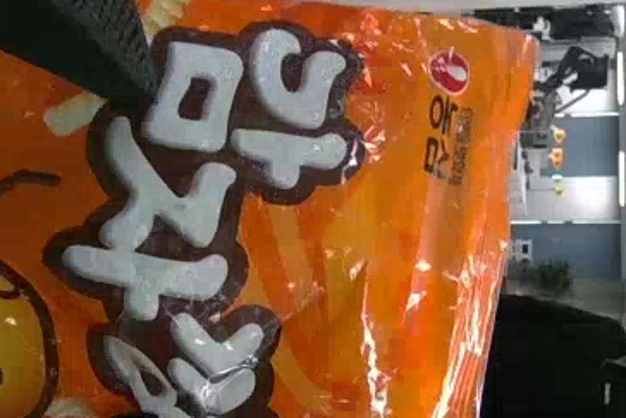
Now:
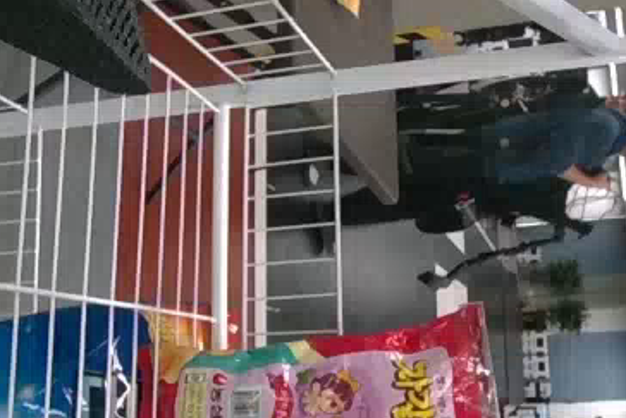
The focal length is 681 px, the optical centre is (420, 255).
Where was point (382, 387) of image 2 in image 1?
out of view
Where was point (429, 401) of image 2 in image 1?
out of view
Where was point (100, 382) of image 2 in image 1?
out of view
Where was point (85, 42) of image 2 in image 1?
on the gripper
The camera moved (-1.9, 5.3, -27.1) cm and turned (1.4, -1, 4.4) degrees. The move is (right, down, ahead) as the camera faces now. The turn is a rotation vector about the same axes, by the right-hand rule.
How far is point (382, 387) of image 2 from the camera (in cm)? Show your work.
In image 1: out of view, so can't triangulate
Estimated depth ≈ 42.9 cm
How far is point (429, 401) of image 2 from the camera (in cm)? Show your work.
In image 1: out of view, so can't triangulate
Estimated depth ≈ 43.1 cm
